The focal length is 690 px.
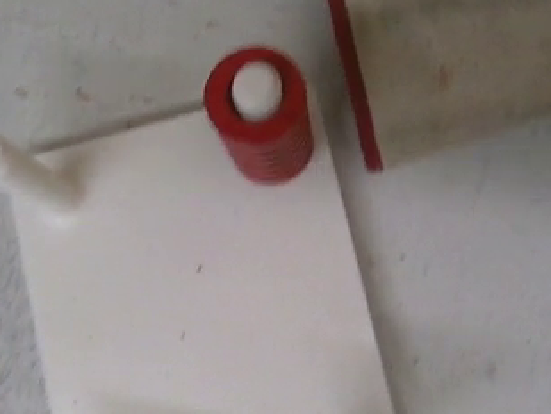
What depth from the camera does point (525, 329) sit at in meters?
0.251

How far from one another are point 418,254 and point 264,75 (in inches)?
3.86

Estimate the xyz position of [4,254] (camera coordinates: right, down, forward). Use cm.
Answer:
(-10.7, 1.9, 26.8)

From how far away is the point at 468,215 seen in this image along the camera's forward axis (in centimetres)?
26.0

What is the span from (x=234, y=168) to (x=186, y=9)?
2.86 inches

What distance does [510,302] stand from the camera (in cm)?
25.3

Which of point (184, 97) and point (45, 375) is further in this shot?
point (184, 97)

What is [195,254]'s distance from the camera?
0.251 m

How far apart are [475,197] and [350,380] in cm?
8.3

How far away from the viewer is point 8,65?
0.284 m

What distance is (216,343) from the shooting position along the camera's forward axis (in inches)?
9.58

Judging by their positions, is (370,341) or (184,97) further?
(184,97)

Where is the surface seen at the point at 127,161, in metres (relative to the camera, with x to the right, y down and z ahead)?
(-0.056, -0.017, 0.263)

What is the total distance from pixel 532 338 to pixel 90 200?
0.170 m

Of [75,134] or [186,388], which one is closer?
[186,388]

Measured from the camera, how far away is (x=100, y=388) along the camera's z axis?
242mm

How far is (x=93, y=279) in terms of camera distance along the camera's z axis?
0.824 ft

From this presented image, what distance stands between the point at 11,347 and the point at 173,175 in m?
0.092

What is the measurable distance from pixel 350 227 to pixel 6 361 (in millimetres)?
142

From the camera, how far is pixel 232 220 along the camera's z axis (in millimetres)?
252

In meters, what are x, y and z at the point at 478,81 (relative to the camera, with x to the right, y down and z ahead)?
(0.071, -0.043, 0.253)
